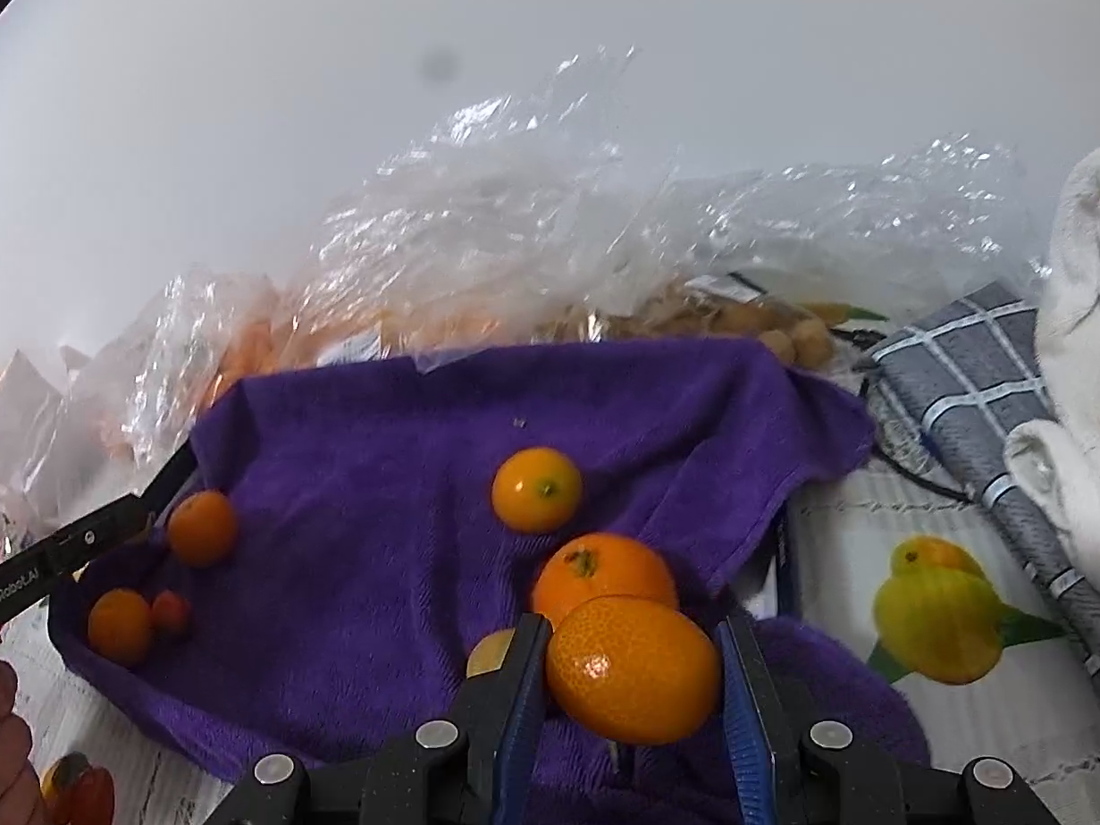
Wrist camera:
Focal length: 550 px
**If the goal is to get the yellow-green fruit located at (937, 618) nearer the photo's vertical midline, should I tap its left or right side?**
Right

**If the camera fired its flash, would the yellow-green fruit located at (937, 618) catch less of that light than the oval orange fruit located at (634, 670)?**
Yes

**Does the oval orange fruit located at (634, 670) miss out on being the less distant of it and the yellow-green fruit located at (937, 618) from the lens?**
No

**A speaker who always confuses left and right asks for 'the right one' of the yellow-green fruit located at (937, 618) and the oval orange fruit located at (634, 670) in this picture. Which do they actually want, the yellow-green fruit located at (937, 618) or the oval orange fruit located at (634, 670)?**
The oval orange fruit

